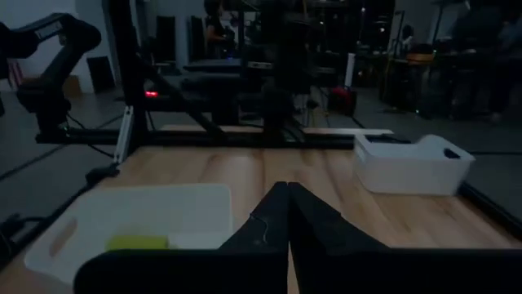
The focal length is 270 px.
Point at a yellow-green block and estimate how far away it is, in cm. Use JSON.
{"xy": [137, 242], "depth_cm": 34.9}
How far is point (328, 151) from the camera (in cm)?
70.6
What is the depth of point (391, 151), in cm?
60.3
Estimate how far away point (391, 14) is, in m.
4.728
